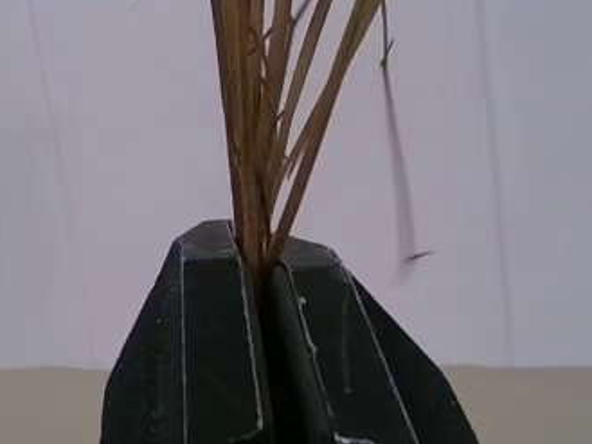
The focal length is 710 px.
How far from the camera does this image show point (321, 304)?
0.246 ft

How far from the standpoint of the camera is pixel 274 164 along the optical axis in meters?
0.089

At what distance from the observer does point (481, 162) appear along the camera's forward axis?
566 millimetres

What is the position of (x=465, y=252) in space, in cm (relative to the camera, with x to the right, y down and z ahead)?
(13.1, 2.3, 58.6)

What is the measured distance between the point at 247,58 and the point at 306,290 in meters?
0.032

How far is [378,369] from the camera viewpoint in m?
0.069

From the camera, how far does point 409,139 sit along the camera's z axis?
0.570 m

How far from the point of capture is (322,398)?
2.56 inches

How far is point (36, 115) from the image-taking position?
66.3cm

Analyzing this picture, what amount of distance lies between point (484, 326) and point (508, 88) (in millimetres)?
188

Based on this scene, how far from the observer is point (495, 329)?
59.7 centimetres

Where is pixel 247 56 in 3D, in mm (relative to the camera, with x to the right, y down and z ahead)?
(-6, -21, 91)

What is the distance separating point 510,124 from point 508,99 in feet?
0.062

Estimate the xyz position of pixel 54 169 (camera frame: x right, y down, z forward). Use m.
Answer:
(-0.235, -0.051, 0.672)

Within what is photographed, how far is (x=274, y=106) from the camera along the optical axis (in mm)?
90
